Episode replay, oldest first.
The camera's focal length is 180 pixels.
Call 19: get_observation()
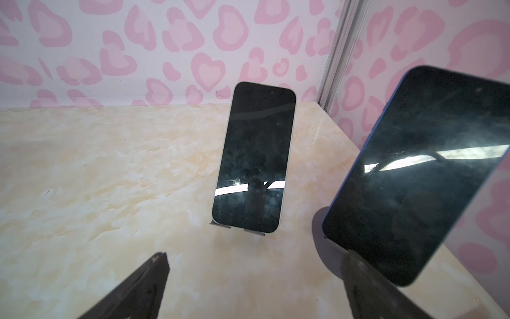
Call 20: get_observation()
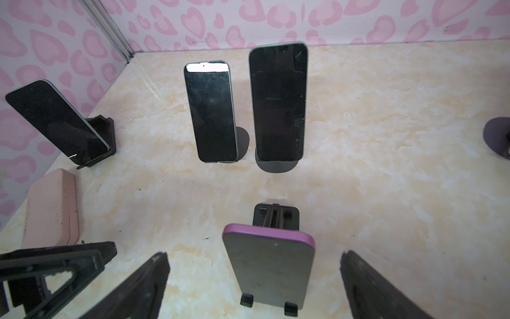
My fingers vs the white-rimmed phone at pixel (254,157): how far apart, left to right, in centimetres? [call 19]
0.3 centimetres to the right.
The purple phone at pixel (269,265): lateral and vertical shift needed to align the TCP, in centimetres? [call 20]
1.5 centimetres to the right, 5.8 centimetres down.
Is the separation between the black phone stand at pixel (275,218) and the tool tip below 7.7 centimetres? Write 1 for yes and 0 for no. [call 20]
0
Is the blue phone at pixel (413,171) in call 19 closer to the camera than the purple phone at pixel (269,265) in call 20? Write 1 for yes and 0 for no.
1
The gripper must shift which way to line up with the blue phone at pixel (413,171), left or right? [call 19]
Right.
